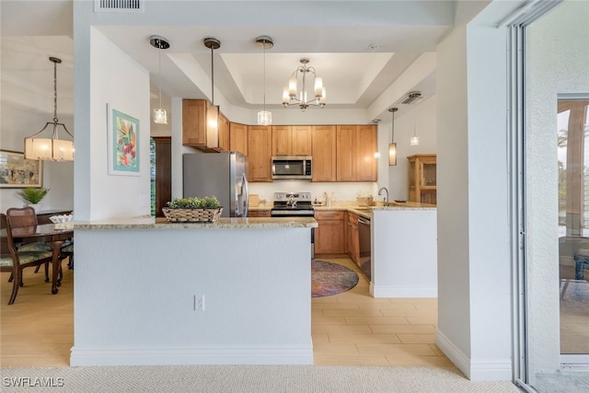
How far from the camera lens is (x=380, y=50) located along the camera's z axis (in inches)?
92.7

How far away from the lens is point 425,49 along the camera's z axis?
2328 mm

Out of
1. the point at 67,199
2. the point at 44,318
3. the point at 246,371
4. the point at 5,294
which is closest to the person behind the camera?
the point at 246,371

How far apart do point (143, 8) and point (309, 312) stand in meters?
2.49

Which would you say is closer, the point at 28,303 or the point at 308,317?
the point at 308,317

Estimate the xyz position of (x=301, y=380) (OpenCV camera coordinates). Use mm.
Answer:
(45, 1212, 1818)

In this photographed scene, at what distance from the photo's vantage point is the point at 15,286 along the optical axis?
3.00 meters

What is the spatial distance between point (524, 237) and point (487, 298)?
47cm

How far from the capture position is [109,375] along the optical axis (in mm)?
1884

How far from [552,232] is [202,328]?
8.33ft

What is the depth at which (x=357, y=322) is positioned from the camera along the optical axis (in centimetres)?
259

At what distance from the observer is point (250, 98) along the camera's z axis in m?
4.83

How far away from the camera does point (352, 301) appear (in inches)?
121

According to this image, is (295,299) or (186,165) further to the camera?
(186,165)

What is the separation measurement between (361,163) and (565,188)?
3.38 meters

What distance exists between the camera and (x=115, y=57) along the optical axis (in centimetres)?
225

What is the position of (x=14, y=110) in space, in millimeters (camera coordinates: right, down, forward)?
(-4884, -1492, 4812)

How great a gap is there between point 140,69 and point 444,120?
8.90 ft

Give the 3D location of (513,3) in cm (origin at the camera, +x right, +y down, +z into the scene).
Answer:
(129, -113, 162)

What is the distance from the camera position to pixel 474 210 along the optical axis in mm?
1841

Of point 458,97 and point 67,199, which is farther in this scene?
point 67,199

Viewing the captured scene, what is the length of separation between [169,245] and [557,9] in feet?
10.3

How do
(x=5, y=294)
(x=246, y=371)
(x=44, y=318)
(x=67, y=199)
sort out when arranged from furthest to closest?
(x=67, y=199)
(x=5, y=294)
(x=44, y=318)
(x=246, y=371)
